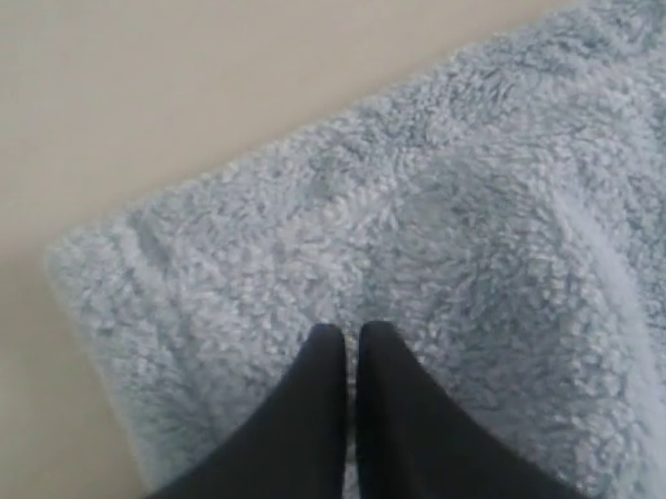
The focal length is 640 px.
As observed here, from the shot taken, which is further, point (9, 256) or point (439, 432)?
point (9, 256)

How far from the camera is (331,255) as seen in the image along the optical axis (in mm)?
134

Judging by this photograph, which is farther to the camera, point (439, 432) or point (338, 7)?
point (338, 7)

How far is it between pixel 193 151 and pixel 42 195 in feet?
0.11

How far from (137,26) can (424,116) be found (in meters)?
0.07

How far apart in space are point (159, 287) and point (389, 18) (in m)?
0.08

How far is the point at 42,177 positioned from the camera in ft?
0.46

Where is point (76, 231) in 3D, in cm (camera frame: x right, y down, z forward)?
(-5.4, -0.4, 13.7)

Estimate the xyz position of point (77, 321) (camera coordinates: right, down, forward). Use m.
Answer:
(-0.051, 0.014, 0.132)

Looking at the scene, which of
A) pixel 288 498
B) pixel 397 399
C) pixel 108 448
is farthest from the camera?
pixel 108 448

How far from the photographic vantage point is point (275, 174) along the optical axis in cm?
13.9

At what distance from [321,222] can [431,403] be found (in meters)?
0.06

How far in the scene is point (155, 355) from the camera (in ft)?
0.42

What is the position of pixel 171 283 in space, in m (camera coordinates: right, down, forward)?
(-0.033, 0.007, 0.131)

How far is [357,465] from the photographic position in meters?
0.12

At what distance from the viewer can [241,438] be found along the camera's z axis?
3.04 inches

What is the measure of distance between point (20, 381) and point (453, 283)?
0.09 metres

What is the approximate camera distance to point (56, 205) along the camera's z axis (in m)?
0.14

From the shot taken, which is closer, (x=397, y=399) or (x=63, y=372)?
(x=397, y=399)

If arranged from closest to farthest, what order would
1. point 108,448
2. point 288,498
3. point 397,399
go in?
point 288,498
point 397,399
point 108,448

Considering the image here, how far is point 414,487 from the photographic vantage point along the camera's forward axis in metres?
0.06

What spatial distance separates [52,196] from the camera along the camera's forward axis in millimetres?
139
